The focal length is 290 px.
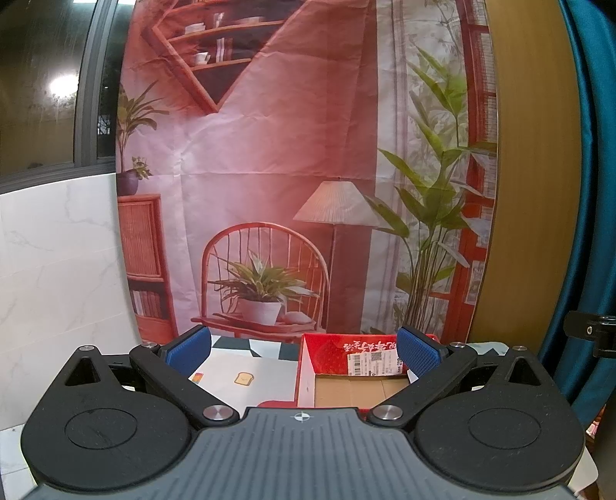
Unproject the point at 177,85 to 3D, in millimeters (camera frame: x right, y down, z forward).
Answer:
(-374, -529, 698)

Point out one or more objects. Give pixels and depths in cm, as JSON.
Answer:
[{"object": "printed room backdrop", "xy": [293, 173], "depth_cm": 75.6}, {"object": "open red cardboard box", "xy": [358, 379], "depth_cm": 62.9}, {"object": "white patterned tablecloth", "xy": [246, 371], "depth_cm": 66.0}]

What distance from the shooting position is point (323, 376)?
0.632 m

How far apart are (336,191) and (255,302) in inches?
16.61

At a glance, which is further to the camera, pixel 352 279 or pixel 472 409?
pixel 352 279

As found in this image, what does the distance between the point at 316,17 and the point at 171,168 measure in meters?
0.622

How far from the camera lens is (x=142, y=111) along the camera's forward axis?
0.731m

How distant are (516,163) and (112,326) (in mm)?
1609

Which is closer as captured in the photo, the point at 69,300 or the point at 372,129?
the point at 372,129

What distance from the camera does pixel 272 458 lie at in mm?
46

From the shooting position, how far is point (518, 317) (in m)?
0.728

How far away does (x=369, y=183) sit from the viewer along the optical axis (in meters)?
0.743

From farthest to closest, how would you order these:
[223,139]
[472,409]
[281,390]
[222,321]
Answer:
[222,321] → [223,139] → [281,390] → [472,409]

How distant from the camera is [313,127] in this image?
0.711m

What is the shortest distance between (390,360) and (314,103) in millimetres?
675

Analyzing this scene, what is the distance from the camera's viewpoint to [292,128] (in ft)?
2.353

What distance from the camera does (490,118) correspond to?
0.628 m

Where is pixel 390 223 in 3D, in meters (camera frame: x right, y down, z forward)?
(0.247, -0.101, 0.773)
